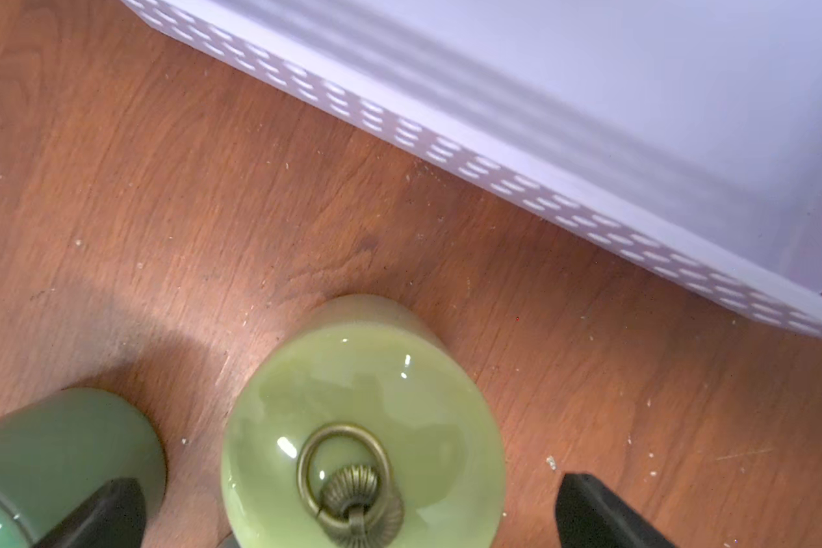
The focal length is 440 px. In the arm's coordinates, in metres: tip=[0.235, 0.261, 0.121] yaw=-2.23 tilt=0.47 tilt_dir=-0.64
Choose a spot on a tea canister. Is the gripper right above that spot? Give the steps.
Tea canister: at (362, 458)
Where the gripper would land: (357, 471)
Offset right in the image ≈ 0.001 m
Offset up in the image ≈ 0.002 m
Image right, in the arm's axes = (cos(yaw), sin(yaw)) = (cos(-2.23), sin(-2.23)) = (-0.612, -0.790)
Image up, in the arm's axes = (-sin(yaw), cos(yaw)) = (0.790, -0.612)
Move = offset right × image right + offset up × image up = 0.001 × (-0.612, -0.790) + 0.002 × (0.790, -0.612) = (0.001, -0.002) m
Target = tip + move = (0.235, 0.261) + (0.001, -0.002) = (0.236, 0.259) m
Length of the move = √(0.001² + (-0.002)²) = 0.002 m
Lined up (within 0.02 m)? 0.002 < 0.02, so yes
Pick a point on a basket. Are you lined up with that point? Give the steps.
Basket: at (359, 94)
Where the gripper would land: (357, 471)
Offset right in the image ≈ 0.000 m
Offset up in the image ≈ 0.093 m
Image right, in the arm's axes = (cos(yaw), sin(yaw)) = (cos(-2.23), sin(-2.23)) = (-0.612, -0.790)
Image up, in the arm's axes = (-sin(yaw), cos(yaw)) = (0.790, -0.612)
Move = offset right × image right + offset up × image up = 0.000 × (-0.612, -0.790) + 0.093 × (0.790, -0.612) = (0.073, -0.057) m
Target = tip + move = (0.235, 0.261) + (0.073, -0.057) = (0.308, 0.204) m
Length of the move = √(0.073² + (-0.057)²) = 0.093 m
Lined up (within 0.02 m)? 0.093 ≥ 0.02, so no
